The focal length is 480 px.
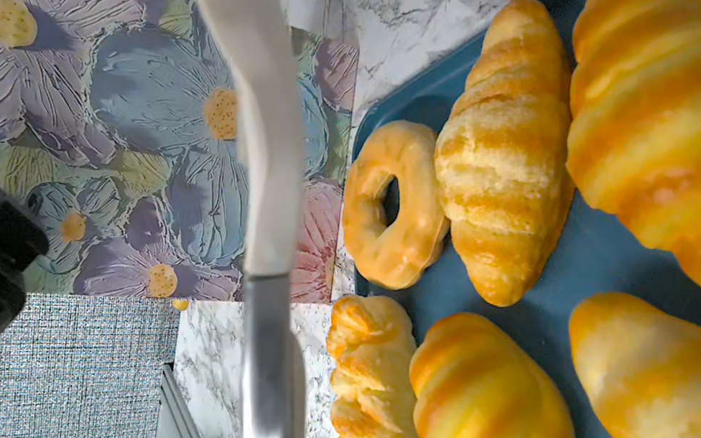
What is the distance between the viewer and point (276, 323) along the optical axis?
75mm

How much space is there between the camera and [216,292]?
1.205 ft

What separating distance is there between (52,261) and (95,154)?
73 mm

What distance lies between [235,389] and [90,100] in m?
0.40

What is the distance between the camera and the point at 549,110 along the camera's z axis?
0.23 m

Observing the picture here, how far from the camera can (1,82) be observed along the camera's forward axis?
27.0 cm

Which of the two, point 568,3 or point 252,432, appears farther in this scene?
point 568,3

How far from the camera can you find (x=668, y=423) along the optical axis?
6.95 inches

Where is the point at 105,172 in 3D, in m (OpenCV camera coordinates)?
(-0.167, -0.029, 0.308)

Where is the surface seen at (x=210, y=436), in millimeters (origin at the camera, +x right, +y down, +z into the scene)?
(-201, 288, 642)

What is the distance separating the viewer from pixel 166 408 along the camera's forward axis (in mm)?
855

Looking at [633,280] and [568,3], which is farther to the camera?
[568,3]

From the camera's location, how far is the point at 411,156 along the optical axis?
30.7cm

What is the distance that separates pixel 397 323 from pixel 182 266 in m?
0.16

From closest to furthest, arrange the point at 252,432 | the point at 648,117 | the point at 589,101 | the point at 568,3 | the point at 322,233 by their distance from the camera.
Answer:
the point at 252,432, the point at 648,117, the point at 589,101, the point at 568,3, the point at 322,233

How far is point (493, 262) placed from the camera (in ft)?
0.81

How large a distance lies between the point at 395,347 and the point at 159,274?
176mm

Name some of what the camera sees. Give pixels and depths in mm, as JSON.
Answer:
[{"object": "fake bread", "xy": [493, 404], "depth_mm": 229}]
